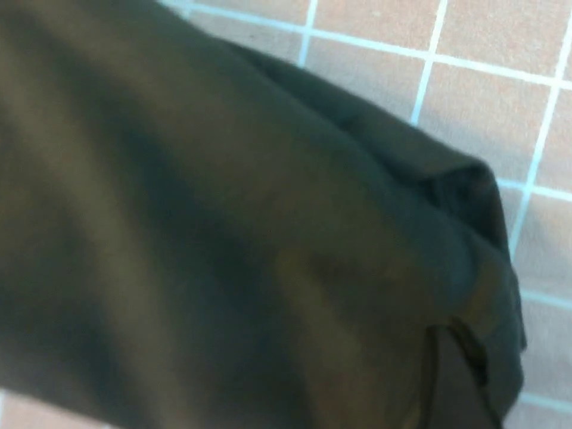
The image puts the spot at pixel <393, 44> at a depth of 20.3 centimeters.
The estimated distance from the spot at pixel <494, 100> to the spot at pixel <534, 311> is 8.2 centimeters.
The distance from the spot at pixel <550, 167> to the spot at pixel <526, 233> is 2.7 centimeters.
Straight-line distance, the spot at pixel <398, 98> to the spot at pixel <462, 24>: 3.6 centimeters.
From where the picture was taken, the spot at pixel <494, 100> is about 19.9 centimeters away.
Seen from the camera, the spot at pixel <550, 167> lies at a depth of 19.7 centimeters.
